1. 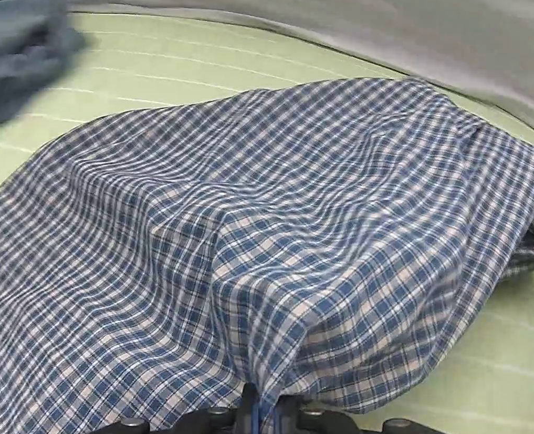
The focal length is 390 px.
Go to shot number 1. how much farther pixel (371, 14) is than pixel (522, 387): 261 millimeters
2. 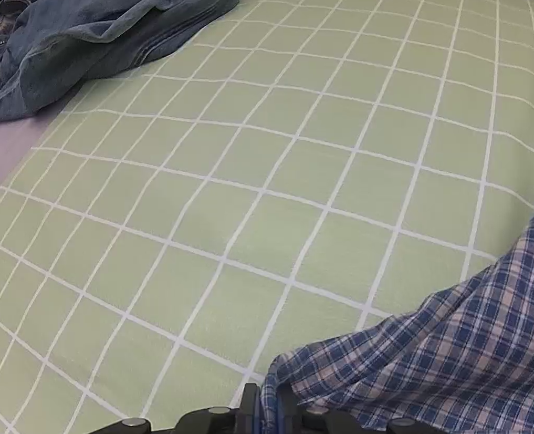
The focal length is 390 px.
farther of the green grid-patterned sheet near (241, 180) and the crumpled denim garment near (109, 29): the crumpled denim garment
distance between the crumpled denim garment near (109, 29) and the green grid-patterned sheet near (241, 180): 221 millimeters
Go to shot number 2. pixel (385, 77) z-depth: 272 millimeters
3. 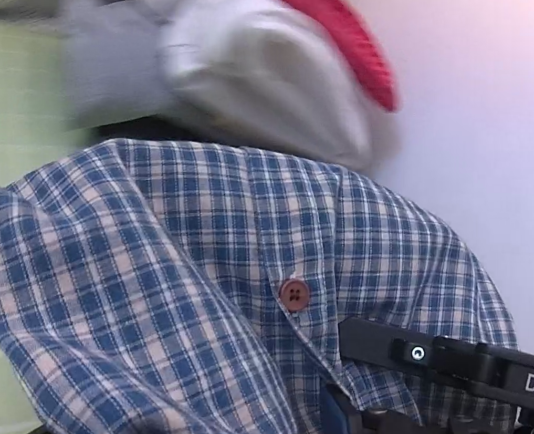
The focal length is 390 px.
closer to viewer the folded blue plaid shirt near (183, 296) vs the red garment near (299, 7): the folded blue plaid shirt
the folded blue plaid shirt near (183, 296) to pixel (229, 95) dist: 251 millimeters
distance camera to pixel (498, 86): 377 millimeters
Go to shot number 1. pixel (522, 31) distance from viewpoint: 453 millimeters
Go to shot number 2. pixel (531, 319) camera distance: 129 millimeters
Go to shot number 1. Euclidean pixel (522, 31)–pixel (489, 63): 84 millimeters
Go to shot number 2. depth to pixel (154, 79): 329 millimeters
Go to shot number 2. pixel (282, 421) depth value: 98 millimeters
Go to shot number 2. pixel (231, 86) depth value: 296 millimeters
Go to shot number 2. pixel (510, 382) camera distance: 129 millimeters
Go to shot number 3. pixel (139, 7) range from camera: 347 millimeters
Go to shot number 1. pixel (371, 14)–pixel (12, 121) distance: 496 millimeters
